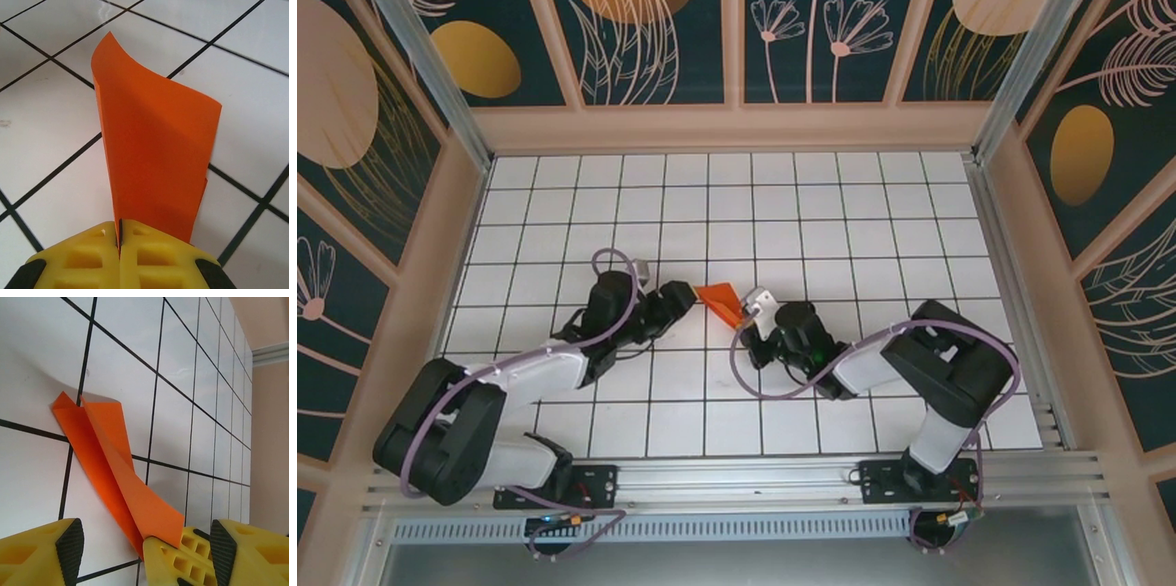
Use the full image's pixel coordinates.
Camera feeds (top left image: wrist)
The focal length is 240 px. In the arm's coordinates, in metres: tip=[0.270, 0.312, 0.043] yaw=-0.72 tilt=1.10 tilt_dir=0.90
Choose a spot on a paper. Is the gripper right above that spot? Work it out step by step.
Paper: at (157, 144)
Where the gripper would land: (126, 253)
Error right in the image ~ 0.022 m
Error up in the image ~ 0.062 m
Image right, in the arm's axes = (cos(yaw), sin(yaw)) = (cos(-0.72), sin(-0.72)) = (0.752, -0.659)
Image up, in the arm's axes = (-sin(yaw), cos(yaw)) = (0.659, 0.752)
Move = error right * image right + error up * image up = 0.022 * (0.752, -0.659) + 0.062 * (0.659, 0.752) = (0.057, 0.032) m
Target = tip + move = (0.270, 0.312) + (0.057, 0.032) = (0.327, 0.344) m
Distance to move = sqrt(0.057**2 + 0.032**2) = 0.065 m
Lined up (within 0.02 m)? 0.065 >= 0.02, so no
